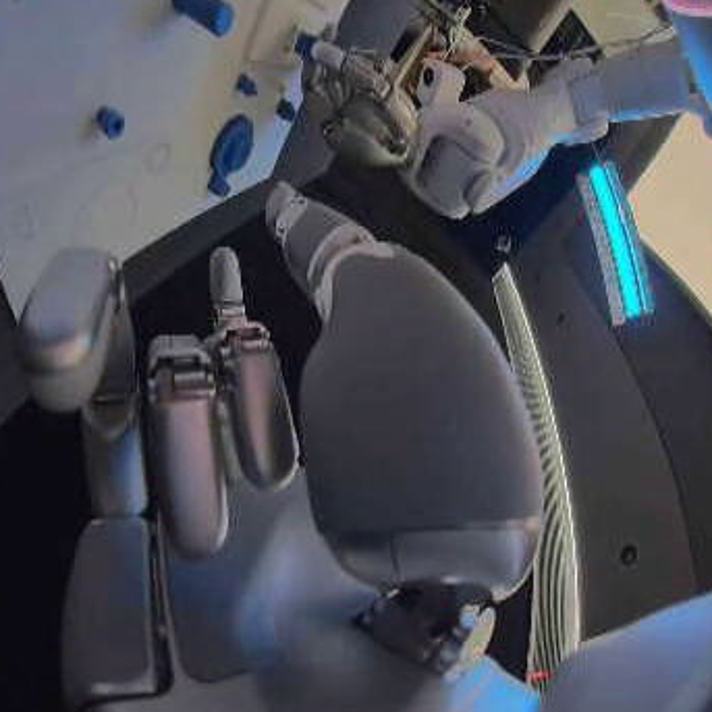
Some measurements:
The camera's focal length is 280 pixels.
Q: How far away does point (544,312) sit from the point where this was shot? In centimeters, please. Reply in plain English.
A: Measured from the camera, point (544,312) is 213.7 cm away.
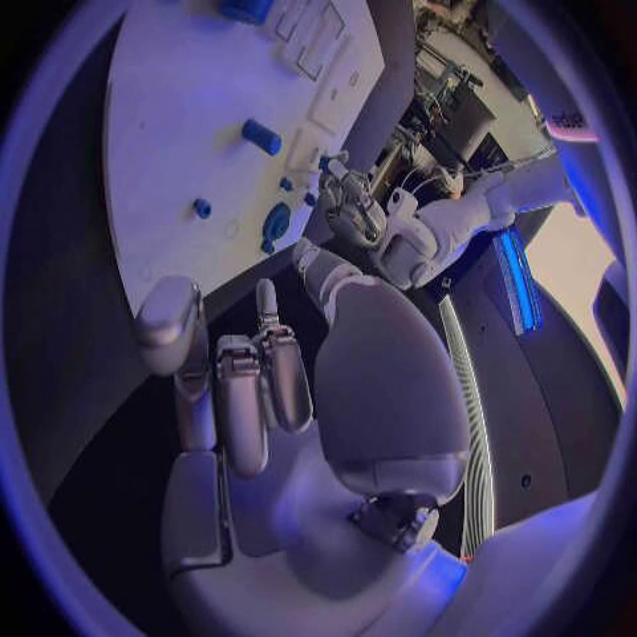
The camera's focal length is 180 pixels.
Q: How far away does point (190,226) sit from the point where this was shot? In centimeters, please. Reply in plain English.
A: Measured from the camera, point (190,226) is 13.8 cm away.
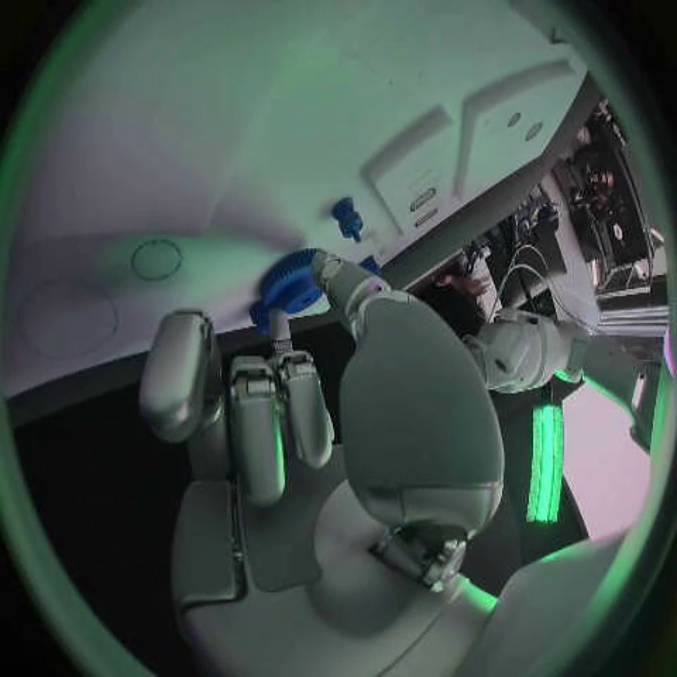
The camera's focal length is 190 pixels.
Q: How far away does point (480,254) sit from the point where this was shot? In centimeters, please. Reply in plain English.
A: Measured from the camera, point (480,254) is 96.6 cm away.
